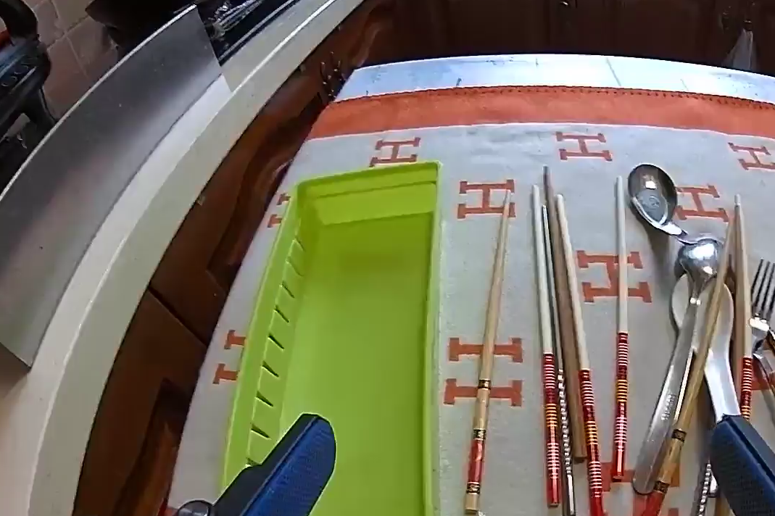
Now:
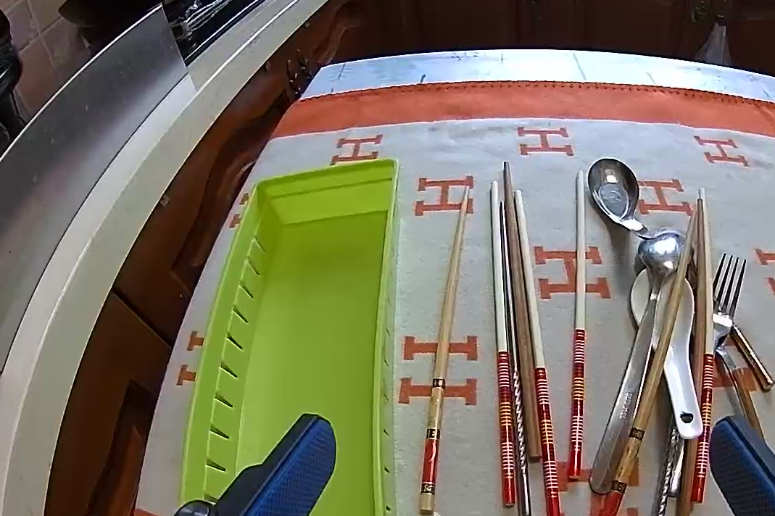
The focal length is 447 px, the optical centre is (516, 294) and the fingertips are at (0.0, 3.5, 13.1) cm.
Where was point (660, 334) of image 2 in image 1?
[700, 338]
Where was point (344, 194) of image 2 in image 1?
[386, 196]
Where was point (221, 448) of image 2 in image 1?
[261, 447]
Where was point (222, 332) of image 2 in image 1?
[264, 331]
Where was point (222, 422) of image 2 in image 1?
[263, 421]
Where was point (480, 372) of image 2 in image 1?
[525, 373]
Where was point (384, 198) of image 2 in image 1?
[428, 200]
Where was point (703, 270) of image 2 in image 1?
[741, 276]
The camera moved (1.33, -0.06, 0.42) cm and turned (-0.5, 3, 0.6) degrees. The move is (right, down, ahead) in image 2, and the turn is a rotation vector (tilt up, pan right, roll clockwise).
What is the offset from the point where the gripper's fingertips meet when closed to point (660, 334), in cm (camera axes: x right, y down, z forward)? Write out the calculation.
In image 1: (700, 338)
Lens distortion: too large to triangulate
Depth: about 26.3 cm
Right of the camera: about 8.8 cm
Down from the camera: about 2.4 cm
Offset = (right, down, depth) - fingertips = (8.8, 2.4, 26.3) - (0.0, 3.5, 13.1) = (8.8, -1.1, 13.2) cm
Between the fingers? no
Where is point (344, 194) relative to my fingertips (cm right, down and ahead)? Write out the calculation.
In image 1: (386, 196)
Lens distortion: too large to triangulate
Depth: about 31.9 cm
Right of the camera: about -13.2 cm
Down from the camera: about -7.7 cm
Offset = (right, down, depth) - fingertips = (-13.2, -7.7, 31.9) - (0.0, 3.5, 13.1) = (-13.2, -11.2, 18.8) cm
Between the fingers? no
